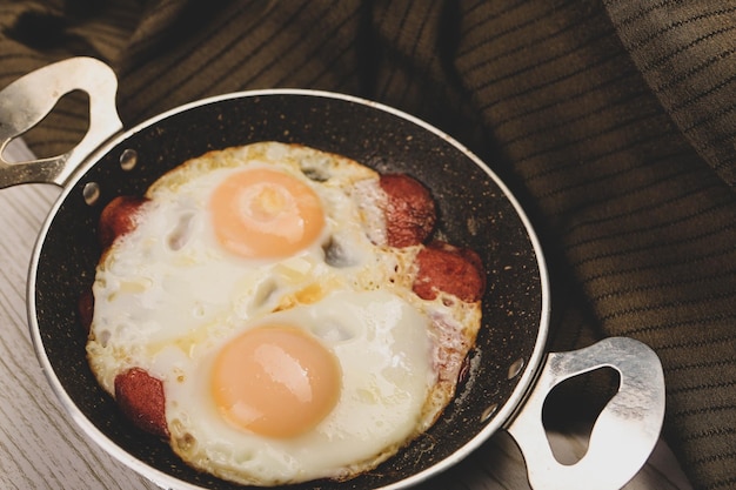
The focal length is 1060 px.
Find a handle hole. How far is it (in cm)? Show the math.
Position in the image: (577, 411)
Edge pixels: (553, 454), (602, 367)
Size in pixels = √((602 − 553)² + (454 − 367)²) = 100 px
True size ≈ 3.2 cm
Distance = focal length × true size ÷ size in pixels = 1060 × 3.2 ÷ 100 = 33.9 cm
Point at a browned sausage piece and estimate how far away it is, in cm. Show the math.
Position in the image: (407, 210)
Edge pixels: (400, 174), (414, 245)
Size in pixels = √((414 − 400)² + (245 − 174)²) = 72 px
True size ≈ 2.5 cm
Distance = focal length × true size ÷ size in pixels = 1060 × 2.5 ÷ 72 = 36.8 cm
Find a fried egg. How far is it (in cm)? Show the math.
Position in the image: (274, 315)
Edge pixels: (136, 213), (426, 428)
Size in pixels = √((426 − 136)² + (428 − 213)²) = 361 px
True size ≈ 11.4 cm
Distance = focal length × true size ÷ size in pixels = 1060 × 11.4 ÷ 361 = 33.5 cm
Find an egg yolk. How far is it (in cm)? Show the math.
Position in the image: (275, 381)
Edge pixels: (212, 381), (340, 382)
Size in pixels = √((340 − 212)² + (382 − 381)²) = 128 px
True size ≈ 3.9 cm
Distance = focal length × true size ÷ size in pixels = 1060 × 3.9 ÷ 128 = 32.3 cm
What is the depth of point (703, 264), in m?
0.348
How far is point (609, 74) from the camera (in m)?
0.365
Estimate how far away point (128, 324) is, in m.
0.331
